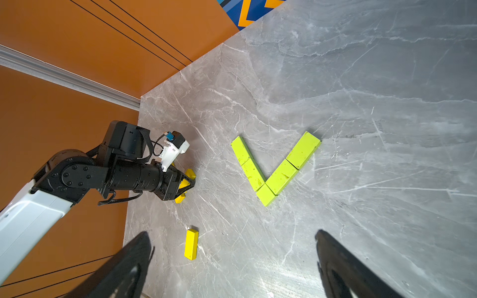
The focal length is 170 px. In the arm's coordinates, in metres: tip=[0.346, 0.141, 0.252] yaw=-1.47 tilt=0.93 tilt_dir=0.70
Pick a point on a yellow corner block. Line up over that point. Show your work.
Yellow corner block: at (285, 172)
Going straight down, the gripper lands at: (320, 209)
Gap right in the image ≈ -0.049 m
Gap up in the image ≈ 0.060 m
Image right, in the arm's axes = (cos(yaw), sin(yaw)) = (cos(-1.47), sin(-1.47)) = (0.101, -0.995)
Image up, in the arm's axes = (-sin(yaw), cos(yaw)) = (0.995, 0.101)
Move = gap right × image right + gap up × image up = -0.049 × (0.101, -0.995) + 0.060 × (0.995, 0.101) = (0.055, 0.055) m
New position = tip + move = (0.346, 0.141) + (0.055, 0.055) = (0.401, 0.196) m
Length of the move = √(0.055² + 0.055²) = 0.078 m
Lined up before the move (within 0.02 m)? 0.078 ≥ 0.02, so no
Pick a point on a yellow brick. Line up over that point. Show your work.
Yellow brick: at (252, 171)
Going straight down, the gripper lands at: (320, 209)
Gap right in the image ≈ -0.122 m
Gap up in the image ≈ 0.067 m
Image right, in the arm's axes = (cos(yaw), sin(yaw)) = (cos(-1.47), sin(-1.47)) = (0.101, -0.995)
Image up, in the arm's axes = (-sin(yaw), cos(yaw)) = (0.995, 0.101)
Move = gap right × image right + gap up × image up = -0.122 × (0.101, -0.995) + 0.067 × (0.995, 0.101) = (0.054, 0.128) m
New position = tip + move = (0.346, 0.141) + (0.054, 0.128) = (0.400, 0.269) m
Length of the move = √(0.054² + 0.128²) = 0.139 m
Lined up before the move (within 0.02 m)? 0.139 ≥ 0.02, so no
